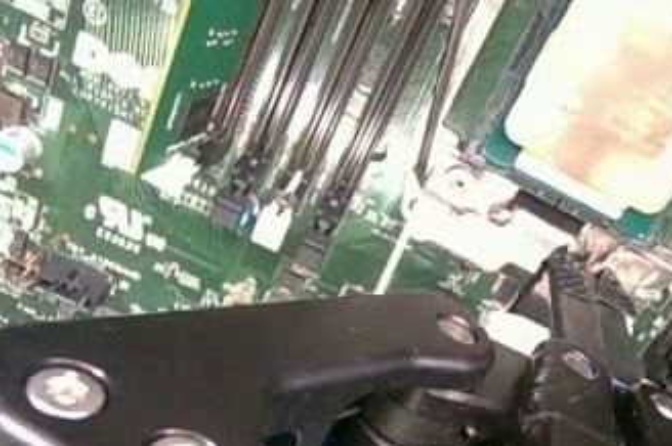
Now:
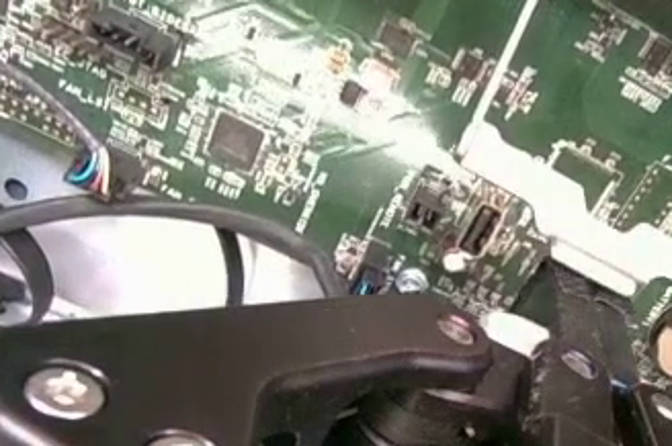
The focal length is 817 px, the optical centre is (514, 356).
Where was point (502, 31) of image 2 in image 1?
[376, 272]
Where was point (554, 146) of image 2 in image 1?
hidden
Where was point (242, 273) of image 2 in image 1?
hidden
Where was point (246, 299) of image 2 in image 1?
out of view
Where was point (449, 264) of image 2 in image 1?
out of view
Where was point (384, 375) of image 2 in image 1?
on the gripper
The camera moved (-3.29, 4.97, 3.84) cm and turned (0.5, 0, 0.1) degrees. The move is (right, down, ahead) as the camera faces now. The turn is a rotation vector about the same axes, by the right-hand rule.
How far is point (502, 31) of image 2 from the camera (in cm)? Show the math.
In image 1: (376, 272)
Lens distortion: small
Without the rotation = (376, 272) rotated by (-0.5, 0, -0.1) degrees = (376, 279)
Parallax in y = 279 - 31 = 248 px
Pixels from centre = 279 - 356 = -77 px
Depth = (focal length * move down - pixels from centre * move ahead) / parallax = (817 * 4.97 - (-77) * 3.84) / 248 = (4060.49 - (-295.68)) / 248 = 4356.17 / 248 = 17.6 cm
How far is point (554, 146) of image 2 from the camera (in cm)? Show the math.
In image 1: hidden, so can't triangulate
Depth ≈ 18.7 cm
